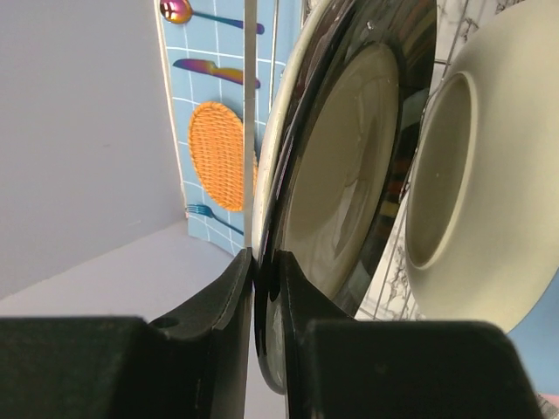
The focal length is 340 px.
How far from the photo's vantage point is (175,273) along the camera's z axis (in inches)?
25.41

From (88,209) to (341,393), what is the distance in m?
0.699

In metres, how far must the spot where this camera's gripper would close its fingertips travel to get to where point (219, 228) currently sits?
0.541

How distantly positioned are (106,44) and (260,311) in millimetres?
590

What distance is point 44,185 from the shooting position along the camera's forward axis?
55.5cm

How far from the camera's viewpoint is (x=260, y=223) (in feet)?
0.392

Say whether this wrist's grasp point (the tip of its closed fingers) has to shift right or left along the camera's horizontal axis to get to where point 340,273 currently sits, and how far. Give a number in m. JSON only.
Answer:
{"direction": "right", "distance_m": 0.045}

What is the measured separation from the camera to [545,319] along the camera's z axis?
0.445 ft

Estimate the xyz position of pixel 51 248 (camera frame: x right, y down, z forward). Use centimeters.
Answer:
(-41.0, 6.2, 60.1)

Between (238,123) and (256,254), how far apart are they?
39.9 cm

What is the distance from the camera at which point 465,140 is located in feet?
0.555

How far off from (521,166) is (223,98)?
0.456 m

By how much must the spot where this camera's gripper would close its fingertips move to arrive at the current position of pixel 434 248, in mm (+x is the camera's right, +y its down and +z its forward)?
(92, 1, 42)

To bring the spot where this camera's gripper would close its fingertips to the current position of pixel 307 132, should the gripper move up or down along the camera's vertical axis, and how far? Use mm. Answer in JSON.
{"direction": "up", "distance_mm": 46}

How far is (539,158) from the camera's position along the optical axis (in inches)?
5.01

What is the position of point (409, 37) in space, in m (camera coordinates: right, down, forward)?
(0.066, -0.091, 0.175)

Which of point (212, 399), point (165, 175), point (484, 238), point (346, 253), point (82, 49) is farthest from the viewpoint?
point (165, 175)

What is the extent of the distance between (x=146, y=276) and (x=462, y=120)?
60.1 cm

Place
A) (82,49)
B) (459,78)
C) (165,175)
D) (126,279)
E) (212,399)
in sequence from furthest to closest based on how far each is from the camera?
(165,175), (126,279), (82,49), (459,78), (212,399)

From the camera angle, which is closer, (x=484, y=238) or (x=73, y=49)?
(x=484, y=238)

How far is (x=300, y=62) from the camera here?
112 millimetres

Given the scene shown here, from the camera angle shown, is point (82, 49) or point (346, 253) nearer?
point (346, 253)

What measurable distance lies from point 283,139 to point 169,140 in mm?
641

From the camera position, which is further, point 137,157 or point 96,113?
point 137,157

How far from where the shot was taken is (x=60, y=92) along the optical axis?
0.523 m

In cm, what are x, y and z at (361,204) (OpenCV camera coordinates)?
(5.2, -0.6, 22.3)

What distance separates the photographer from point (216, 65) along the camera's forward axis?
503 mm
